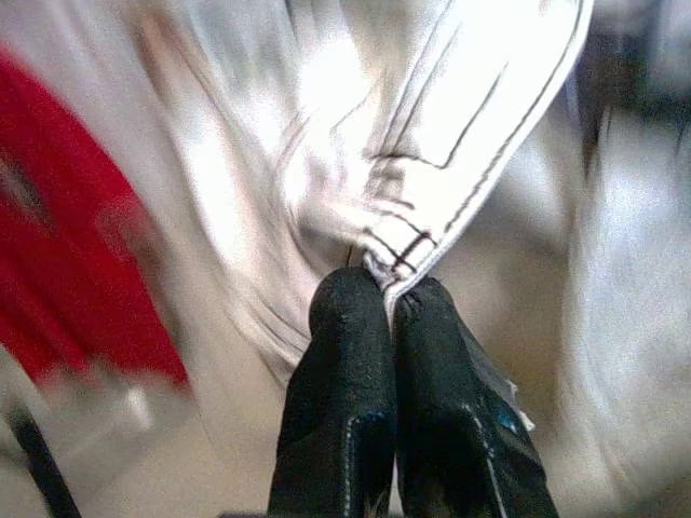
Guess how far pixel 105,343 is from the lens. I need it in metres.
About 0.795 m.
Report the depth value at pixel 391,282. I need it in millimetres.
Pixel 391,282 sits about 86 mm away.
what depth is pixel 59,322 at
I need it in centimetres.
It's 75.0 cm away.
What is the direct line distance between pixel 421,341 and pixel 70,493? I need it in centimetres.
That's roughly 106.2 cm.
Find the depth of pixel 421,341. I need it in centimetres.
7.1 cm or so.
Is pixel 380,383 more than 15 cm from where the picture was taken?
no
